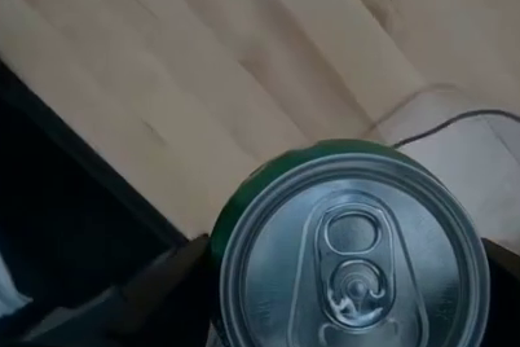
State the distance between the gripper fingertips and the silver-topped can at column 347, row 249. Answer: about 1.7 centimeters
